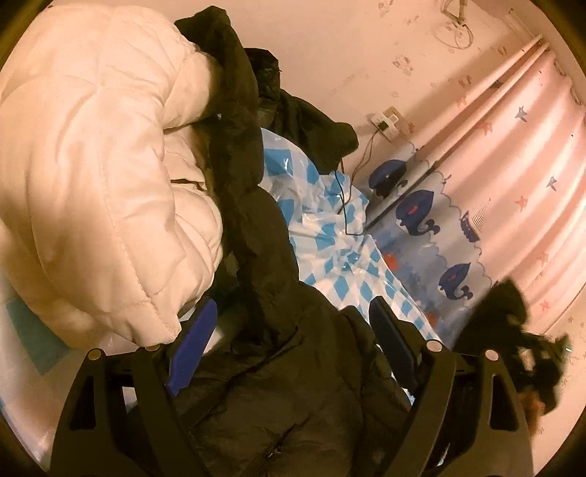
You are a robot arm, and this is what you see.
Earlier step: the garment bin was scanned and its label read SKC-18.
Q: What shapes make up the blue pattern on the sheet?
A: small diamonds or squares
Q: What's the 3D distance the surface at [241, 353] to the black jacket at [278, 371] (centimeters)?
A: Roughly 5.1cm in a straight line.
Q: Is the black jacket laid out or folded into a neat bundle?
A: laid out
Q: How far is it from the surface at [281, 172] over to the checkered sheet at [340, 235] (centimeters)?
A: Best guess: 31.4cm.
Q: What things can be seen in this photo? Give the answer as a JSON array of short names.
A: ["black jacket", "puffy cream-colored item", "blue and white checkered sheet", "curtain", "wall", "wall outlet", "cable", "gripper"]
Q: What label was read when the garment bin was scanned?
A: SKC-18
